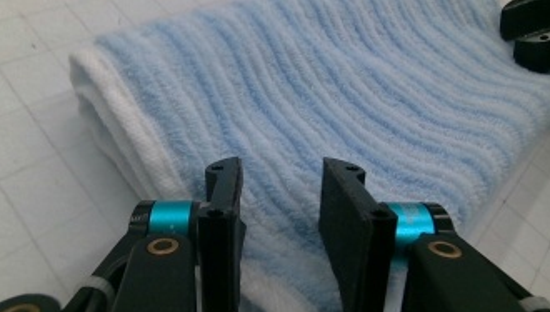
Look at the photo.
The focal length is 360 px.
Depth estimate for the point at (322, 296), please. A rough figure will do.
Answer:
Approx. 9 cm
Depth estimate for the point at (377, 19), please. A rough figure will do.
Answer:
Approx. 19 cm
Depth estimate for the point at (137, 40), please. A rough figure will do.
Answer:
Approx. 11 cm
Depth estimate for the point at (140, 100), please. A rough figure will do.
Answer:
Approx. 10 cm
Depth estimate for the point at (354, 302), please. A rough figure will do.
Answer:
Approx. 7 cm
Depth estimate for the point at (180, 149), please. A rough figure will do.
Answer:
Approx. 10 cm
